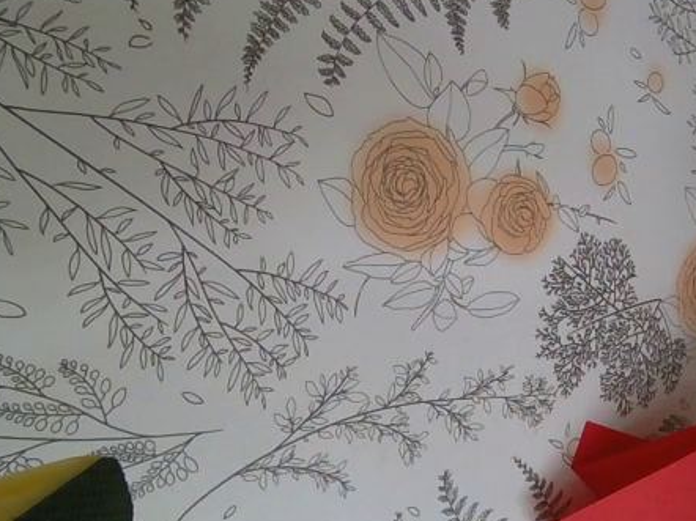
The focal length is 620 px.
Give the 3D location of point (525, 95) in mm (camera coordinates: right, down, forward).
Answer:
(59, -55, 197)

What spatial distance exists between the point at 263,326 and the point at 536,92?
0.117m

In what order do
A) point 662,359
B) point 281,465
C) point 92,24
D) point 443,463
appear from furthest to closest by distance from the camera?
point 662,359
point 443,463
point 281,465
point 92,24

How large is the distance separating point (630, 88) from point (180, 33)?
15.7 centimetres

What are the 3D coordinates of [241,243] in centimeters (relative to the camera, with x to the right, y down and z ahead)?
(-2.7, -0.5, 16.5)

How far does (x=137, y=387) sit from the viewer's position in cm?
15.8

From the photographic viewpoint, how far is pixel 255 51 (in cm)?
16.2

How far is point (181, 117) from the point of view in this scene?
0.156m

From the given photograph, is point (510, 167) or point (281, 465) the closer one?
point (281, 465)

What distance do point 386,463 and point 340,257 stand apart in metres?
0.065

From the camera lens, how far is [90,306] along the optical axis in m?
0.152

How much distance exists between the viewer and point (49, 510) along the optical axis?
0.080 metres

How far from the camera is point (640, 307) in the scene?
8.89 inches

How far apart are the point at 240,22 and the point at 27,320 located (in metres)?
0.088

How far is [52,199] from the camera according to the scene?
147 mm

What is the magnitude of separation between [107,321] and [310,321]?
0.051 meters

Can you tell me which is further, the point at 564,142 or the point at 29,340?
the point at 564,142

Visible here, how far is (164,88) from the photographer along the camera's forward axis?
0.154 metres

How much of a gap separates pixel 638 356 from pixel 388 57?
149mm

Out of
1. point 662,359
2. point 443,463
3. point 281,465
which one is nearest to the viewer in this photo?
point 281,465

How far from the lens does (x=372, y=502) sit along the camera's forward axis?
0.611ft

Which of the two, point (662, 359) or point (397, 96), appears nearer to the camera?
point (397, 96)

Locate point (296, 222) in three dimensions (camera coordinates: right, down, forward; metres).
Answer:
(-0.014, -0.010, 0.170)
